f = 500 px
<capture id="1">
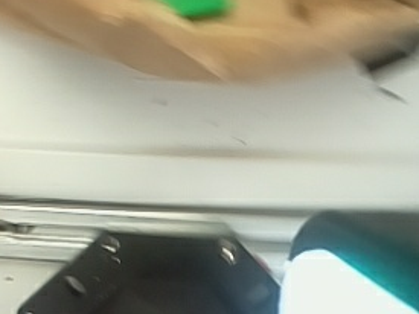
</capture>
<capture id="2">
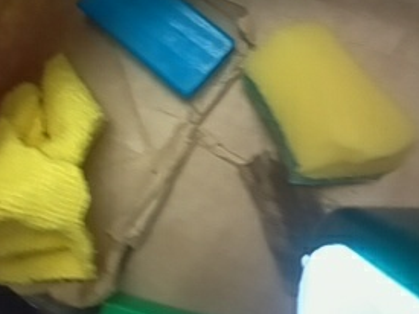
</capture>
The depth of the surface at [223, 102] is 21.2 centimeters.
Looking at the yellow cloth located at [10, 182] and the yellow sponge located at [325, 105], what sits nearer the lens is the yellow cloth.
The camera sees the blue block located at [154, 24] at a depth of 19.7 centimeters.
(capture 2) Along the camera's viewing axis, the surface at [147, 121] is 21.2 centimeters out.
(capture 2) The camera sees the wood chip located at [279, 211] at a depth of 19.8 centimeters.
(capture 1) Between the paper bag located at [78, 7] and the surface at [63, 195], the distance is 14.7 centimeters.
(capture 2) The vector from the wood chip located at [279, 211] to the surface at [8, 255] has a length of 10.0 centimeters.
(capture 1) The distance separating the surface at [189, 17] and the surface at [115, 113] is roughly 6.4 centimeters.
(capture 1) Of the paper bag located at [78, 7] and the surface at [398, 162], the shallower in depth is the paper bag located at [78, 7].
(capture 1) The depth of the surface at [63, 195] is 26.9 centimeters.
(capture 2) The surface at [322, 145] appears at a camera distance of 17.5 centimeters.
